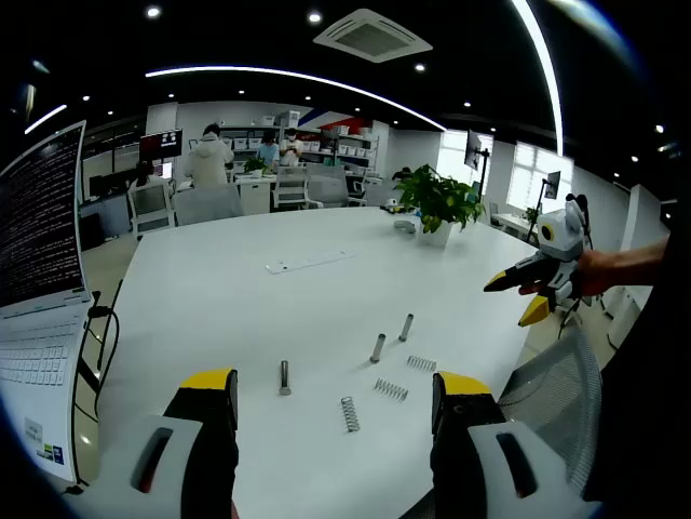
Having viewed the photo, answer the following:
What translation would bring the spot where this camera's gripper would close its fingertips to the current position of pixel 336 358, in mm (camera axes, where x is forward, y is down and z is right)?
(247, 89, -9)

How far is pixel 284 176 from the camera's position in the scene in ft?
9.584

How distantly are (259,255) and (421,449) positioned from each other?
0.648 m

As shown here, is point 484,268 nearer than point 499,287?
No

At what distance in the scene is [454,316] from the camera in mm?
493

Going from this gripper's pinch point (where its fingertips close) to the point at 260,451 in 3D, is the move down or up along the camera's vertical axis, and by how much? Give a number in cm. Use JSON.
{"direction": "down", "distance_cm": 16.2}

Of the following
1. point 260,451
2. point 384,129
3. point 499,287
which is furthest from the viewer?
point 384,129

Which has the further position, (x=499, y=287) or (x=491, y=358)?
(x=491, y=358)

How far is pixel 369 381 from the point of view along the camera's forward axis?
0.324m

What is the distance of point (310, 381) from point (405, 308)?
287 mm

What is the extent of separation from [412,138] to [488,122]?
2.810m

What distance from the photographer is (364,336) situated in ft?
1.360

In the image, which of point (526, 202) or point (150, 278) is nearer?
point (150, 278)

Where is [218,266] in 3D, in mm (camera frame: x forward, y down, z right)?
(588, -10, -346)

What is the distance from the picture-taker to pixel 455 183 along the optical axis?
0.797 meters

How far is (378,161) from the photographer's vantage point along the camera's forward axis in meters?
6.726

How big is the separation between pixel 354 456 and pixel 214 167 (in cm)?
249.2

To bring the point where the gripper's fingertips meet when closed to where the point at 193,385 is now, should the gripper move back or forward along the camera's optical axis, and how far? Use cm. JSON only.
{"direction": "back", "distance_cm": 3.6}

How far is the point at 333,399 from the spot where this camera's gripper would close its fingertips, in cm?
21.4

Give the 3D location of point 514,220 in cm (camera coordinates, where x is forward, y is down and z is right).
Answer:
(286.2, -81.5, 285.5)

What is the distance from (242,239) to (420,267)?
0.640 m

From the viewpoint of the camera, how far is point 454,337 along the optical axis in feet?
1.391

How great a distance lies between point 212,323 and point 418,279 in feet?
1.806

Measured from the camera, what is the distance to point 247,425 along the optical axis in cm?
23.0

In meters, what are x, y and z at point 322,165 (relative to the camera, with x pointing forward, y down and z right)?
(2.278, -1.119, -0.189)

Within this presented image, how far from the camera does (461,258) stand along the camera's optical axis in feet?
2.777

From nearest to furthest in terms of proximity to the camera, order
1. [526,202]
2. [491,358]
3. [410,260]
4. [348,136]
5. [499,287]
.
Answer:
[499,287], [491,358], [410,260], [526,202], [348,136]
